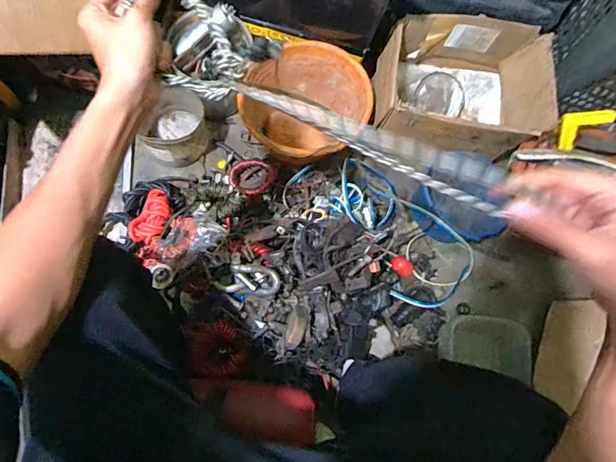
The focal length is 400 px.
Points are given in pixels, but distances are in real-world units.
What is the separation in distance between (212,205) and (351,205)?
284mm

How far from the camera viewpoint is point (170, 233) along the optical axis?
0.728m

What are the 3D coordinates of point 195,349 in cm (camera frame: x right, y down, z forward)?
(-20.2, 20.9, 68.5)

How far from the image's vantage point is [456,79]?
91.2 cm

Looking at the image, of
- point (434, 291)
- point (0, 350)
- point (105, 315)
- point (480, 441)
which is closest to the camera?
point (0, 350)

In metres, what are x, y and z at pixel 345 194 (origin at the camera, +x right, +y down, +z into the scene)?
(0.072, -0.075, 0.821)

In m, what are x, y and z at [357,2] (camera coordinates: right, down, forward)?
(0.081, -0.396, 0.692)

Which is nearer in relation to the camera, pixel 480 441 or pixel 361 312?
pixel 480 441

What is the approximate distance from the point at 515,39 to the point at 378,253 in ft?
1.699

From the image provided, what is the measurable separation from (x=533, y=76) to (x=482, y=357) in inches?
22.23

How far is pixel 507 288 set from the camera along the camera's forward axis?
92.0 centimetres

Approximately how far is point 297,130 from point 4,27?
1.898ft

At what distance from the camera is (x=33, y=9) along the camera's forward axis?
52.5 centimetres

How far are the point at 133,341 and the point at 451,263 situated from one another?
0.711 meters

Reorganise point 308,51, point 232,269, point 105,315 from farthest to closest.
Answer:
point 308,51, point 232,269, point 105,315

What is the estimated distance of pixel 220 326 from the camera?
700mm

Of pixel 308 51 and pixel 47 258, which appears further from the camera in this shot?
pixel 308 51

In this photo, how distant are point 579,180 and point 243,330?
21.62 inches

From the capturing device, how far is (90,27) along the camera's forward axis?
0.335 metres

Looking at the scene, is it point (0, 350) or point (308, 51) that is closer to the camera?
point (0, 350)

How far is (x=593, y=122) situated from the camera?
79.3cm

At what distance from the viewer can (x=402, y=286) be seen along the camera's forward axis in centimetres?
87.5

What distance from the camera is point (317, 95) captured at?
0.897 m
